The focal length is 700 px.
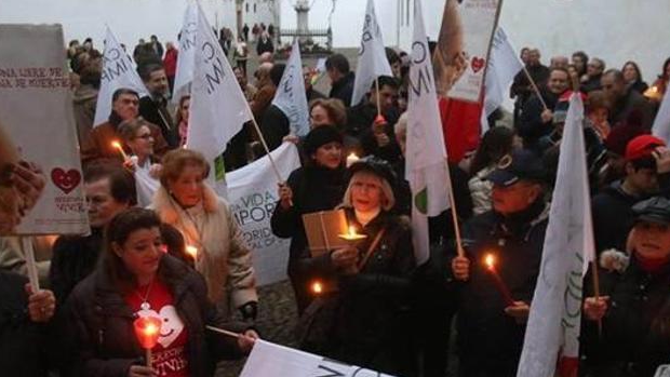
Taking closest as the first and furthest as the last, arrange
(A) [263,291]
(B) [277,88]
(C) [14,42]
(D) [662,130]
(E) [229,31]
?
(C) [14,42] → (D) [662,130] → (A) [263,291] → (B) [277,88] → (E) [229,31]

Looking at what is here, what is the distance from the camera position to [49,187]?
8.38ft

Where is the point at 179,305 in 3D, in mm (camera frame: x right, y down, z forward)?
(-617, 464, 2835)

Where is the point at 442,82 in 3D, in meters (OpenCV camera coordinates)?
(0.76, -0.75, 4.91)

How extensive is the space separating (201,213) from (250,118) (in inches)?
46.4

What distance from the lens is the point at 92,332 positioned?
108 inches

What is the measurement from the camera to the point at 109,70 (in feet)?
22.9

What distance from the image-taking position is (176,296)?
284cm

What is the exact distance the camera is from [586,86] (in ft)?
28.8

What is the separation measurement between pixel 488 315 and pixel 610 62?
995 cm

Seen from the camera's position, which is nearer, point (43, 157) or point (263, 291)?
point (43, 157)

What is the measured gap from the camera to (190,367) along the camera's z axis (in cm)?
284

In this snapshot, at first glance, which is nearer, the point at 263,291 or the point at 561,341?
the point at 561,341

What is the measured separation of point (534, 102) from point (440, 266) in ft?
13.7

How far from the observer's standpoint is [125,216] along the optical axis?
281 centimetres

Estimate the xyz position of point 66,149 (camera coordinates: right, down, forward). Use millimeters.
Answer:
(-944, -138, 2514)

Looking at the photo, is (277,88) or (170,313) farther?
(277,88)

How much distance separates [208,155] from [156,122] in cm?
233

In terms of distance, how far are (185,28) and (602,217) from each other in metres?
4.40

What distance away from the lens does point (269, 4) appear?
180ft

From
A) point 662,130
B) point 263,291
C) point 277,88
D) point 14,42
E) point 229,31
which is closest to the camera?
point 14,42

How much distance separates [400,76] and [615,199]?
22.4 feet

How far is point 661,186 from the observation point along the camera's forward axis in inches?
149
